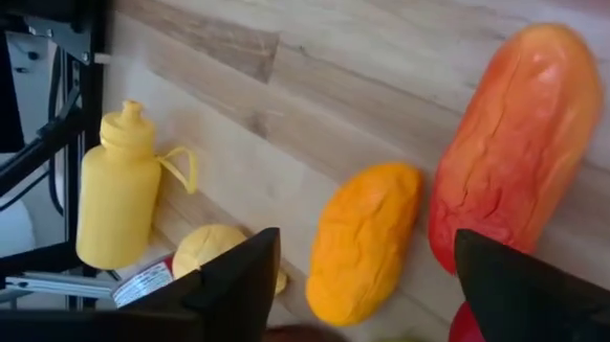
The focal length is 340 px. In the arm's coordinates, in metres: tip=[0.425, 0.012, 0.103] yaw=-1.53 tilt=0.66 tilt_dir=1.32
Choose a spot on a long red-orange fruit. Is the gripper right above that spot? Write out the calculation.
Long red-orange fruit: at (513, 151)
Going straight down, the gripper lands at: (436, 204)
Offset right in the picture ≈ 0.030 m
Offset up in the picture ≈ 0.026 m
Picture right, in the arm's axes = (cos(yaw), sin(yaw)) = (cos(-1.53), sin(-1.53)) = (0.041, -0.999)
Picture up, in the arm's axes = (-sin(yaw), cos(yaw)) = (0.999, 0.041)
Move = offset right × picture right + offset up × picture up = 0.030 × (0.041, -0.999) + 0.026 × (0.999, 0.041) = (0.027, -0.029) m
Target = tip + move = (0.425, 0.012) + (0.027, -0.029) = (0.452, -0.017) m
Distance to move = √(0.027² + (-0.029)²) = 0.040 m
Lined up (within 0.02 m)? 0.040 ≥ 0.02, so no
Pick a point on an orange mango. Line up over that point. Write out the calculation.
Orange mango: at (366, 245)
Going straight down, the gripper lands at: (436, 204)
Offset right in the picture ≈ -0.040 m
Offset up in the picture ≈ -0.030 m
Picture right, in the arm's axes = (cos(yaw), sin(yaw)) = (cos(-1.53), sin(-1.53)) = (0.041, -0.999)
Picture up, in the arm's axes = (-sin(yaw), cos(yaw)) = (0.999, 0.041)
Move = offset right × picture right + offset up × picture up = -0.040 × (0.041, -0.999) + (-0.030) × (0.999, 0.041) = (-0.032, 0.039) m
Target = tip + move = (0.425, 0.012) + (-0.032, 0.039) = (0.393, 0.051) m
Distance to move = √((-0.032)² + 0.039²) = 0.050 m
Lined up to begin with (within 0.02 m)? 0.050 ≥ 0.02, so no
